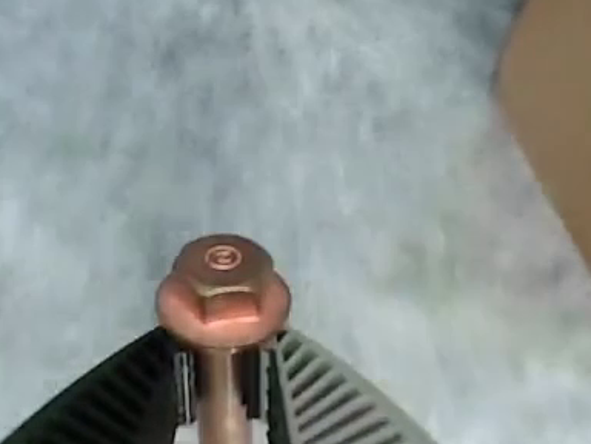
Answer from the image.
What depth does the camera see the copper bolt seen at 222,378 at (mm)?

About 114 mm.

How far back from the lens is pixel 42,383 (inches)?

It's roughly 5.8 in from the lens.

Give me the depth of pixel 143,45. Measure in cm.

That's 10.5 cm.

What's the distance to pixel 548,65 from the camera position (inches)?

Roughly 3.5 in from the viewpoint.

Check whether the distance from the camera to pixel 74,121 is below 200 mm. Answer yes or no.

Yes.

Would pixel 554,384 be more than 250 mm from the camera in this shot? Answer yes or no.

No.

